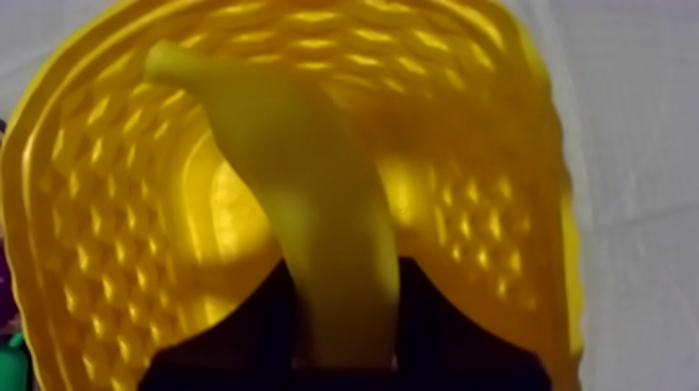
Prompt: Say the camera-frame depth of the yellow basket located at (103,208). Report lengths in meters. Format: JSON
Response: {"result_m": 0.149}

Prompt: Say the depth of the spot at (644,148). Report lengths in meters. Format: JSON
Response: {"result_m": 0.221}

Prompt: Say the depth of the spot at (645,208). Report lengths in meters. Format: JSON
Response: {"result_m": 0.220}

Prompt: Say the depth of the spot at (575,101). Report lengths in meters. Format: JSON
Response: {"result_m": 0.219}

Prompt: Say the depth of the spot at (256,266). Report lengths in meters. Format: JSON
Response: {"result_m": 0.204}

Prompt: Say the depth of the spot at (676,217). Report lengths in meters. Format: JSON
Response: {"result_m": 0.221}

